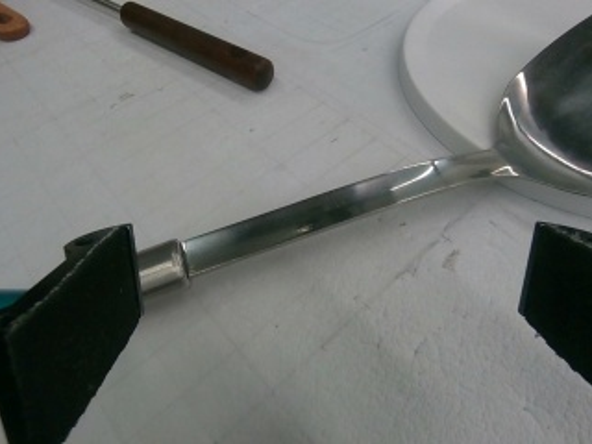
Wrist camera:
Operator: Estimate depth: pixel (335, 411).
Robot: Close to 135 millimetres.
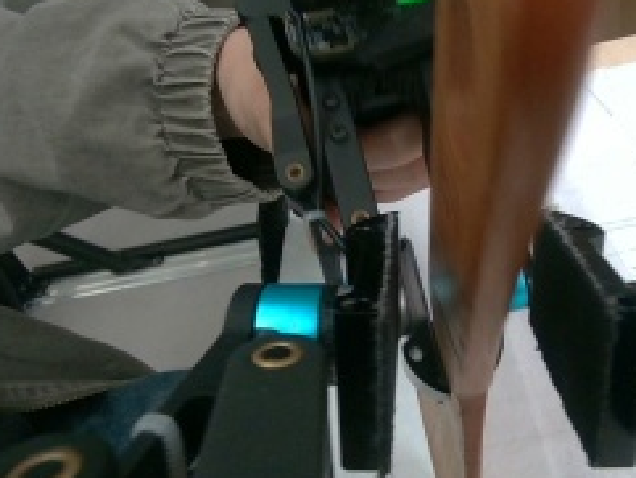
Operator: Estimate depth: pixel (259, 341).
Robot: Close to 75 millimetres.
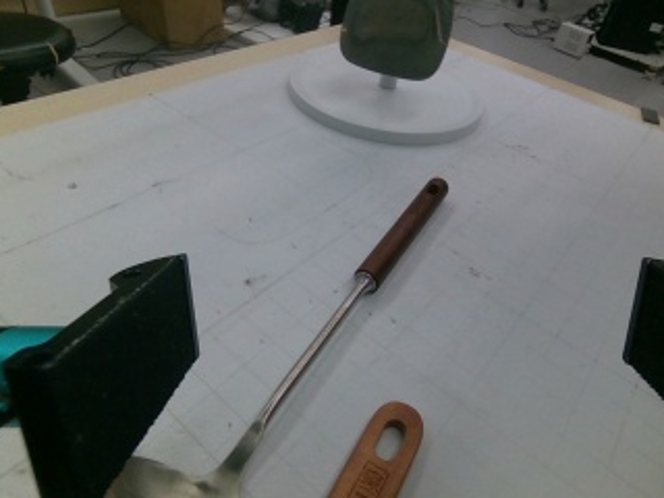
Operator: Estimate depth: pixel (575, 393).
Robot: Close to 234 millimetres.
